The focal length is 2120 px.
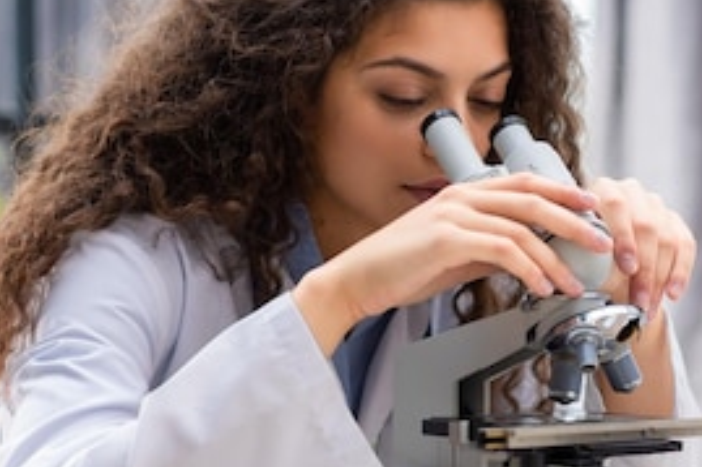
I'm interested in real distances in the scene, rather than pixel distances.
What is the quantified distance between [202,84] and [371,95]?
0.19 metres

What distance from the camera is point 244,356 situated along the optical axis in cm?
144

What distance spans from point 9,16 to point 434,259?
2.35 m

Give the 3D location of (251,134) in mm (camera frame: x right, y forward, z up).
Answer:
(-86, 1851, 86)

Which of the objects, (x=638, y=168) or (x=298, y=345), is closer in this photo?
(x=298, y=345)

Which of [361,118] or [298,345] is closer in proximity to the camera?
[298,345]

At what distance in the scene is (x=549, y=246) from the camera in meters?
1.46

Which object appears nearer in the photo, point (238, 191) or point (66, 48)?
point (238, 191)

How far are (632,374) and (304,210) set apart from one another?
0.44 meters

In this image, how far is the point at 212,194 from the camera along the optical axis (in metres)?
1.84

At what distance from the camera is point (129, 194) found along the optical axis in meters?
1.78

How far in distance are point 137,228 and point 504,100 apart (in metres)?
0.41

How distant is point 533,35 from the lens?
194 cm

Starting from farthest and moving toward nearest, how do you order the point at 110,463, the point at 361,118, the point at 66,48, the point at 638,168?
the point at 66,48 > the point at 638,168 > the point at 361,118 > the point at 110,463

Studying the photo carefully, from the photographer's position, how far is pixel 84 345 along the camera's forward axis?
1.61 meters

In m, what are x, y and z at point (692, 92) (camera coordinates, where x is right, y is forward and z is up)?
(0.47, 2.89, 0.19)

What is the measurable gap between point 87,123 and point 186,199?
0.13 m

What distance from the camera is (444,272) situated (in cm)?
146

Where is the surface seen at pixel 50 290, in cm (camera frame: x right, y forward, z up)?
(-24, 168, -5)

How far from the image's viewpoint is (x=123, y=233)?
175 cm

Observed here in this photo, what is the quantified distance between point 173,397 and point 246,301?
0.36 m

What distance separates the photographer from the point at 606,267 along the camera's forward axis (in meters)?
1.47

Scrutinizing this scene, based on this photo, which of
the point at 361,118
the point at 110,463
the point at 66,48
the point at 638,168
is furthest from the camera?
the point at 66,48
